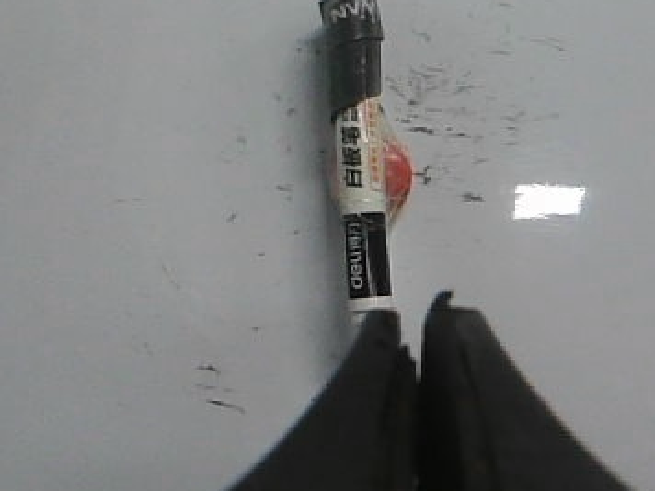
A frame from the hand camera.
pixel 597,54 z distance from camera	12.4 in.
pixel 372,13 range from camera	11.9 in.
more remote of pixel 563,67 and pixel 322,473	Pixel 563,67.
pixel 589,385 depth from viewpoint	12.3 in.
pixel 597,54 / pixel 322,473 distance	10.5 in.
depth at pixel 282,379	12.9 in.
pixel 225,451 depth	13.0 in.
